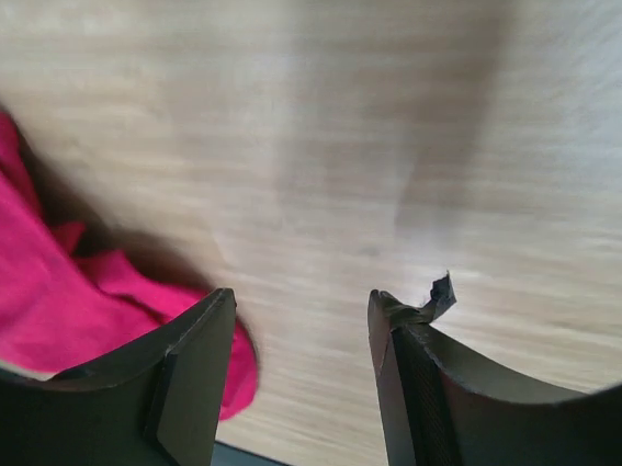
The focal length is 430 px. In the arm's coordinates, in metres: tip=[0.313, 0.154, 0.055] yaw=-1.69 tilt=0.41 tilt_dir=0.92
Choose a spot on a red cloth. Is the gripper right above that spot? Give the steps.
Red cloth: pixel (46, 308)
Going straight down, the gripper lands at: (335, 232)
Offset right in the picture ≈ -0.137 m
Offset up in the picture ≈ -0.055 m
Picture right, in the arm's axes = (cos(yaw), sin(yaw)) = (cos(-1.69), sin(-1.69)) = (-0.119, -0.993)
Picture up, in the arm's axes = (-sin(yaw), cos(yaw)) = (0.993, -0.119)
Move = offset right × picture right + offset up × picture up = -0.137 × (-0.119, -0.993) + (-0.055) × (0.993, -0.119) = (-0.038, 0.143) m
New position = tip + move = (0.313, 0.154) + (-0.038, 0.143) = (0.275, 0.297) m
Distance to move = √((-0.038)² + 0.143²) = 0.148 m
Lined up (within 0.02 m)? 0.148 ≥ 0.02, so no
